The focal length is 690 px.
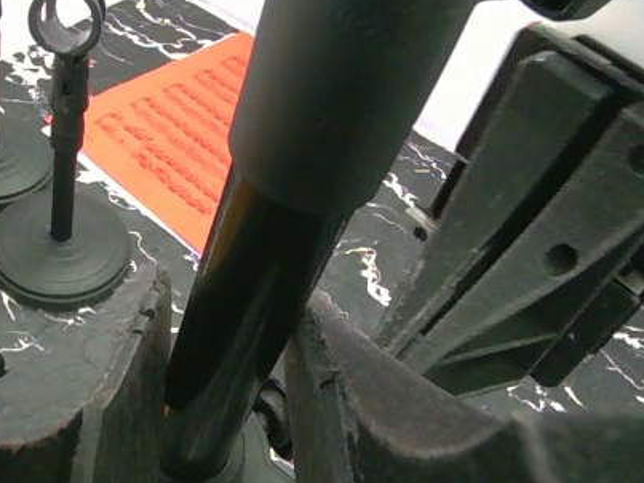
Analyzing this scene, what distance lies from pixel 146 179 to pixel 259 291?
0.534 metres

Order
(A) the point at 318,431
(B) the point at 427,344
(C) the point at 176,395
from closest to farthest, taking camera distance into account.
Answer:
(A) the point at 318,431 < (C) the point at 176,395 < (B) the point at 427,344

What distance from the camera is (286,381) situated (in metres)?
0.118

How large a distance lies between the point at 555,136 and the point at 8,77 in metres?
0.598

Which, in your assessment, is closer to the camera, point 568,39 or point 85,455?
point 85,455

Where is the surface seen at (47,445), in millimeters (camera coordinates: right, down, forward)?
(-20, 15, 48)

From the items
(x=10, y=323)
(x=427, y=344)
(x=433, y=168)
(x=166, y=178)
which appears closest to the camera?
(x=427, y=344)

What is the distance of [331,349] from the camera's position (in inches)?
3.92

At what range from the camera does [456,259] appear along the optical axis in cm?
20.1

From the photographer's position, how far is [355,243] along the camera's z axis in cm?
64.6

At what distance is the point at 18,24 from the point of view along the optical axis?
68.1cm

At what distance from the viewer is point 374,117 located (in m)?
0.080

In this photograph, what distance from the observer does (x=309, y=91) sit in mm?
78

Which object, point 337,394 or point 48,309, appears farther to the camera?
point 48,309

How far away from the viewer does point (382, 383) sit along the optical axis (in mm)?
89

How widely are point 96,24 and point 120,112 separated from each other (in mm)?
309

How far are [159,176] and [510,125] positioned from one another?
0.470 metres

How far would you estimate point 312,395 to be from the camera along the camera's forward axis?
0.087m

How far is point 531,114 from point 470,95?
0.625 metres

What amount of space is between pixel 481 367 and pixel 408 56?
0.170 metres

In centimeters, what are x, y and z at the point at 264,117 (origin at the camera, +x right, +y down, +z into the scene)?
(-0.7, -1.5, 8.2)

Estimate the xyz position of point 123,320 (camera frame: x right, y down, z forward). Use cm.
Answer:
(-3.2, 1.3, 10.9)

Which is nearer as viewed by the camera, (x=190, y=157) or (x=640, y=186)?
(x=640, y=186)
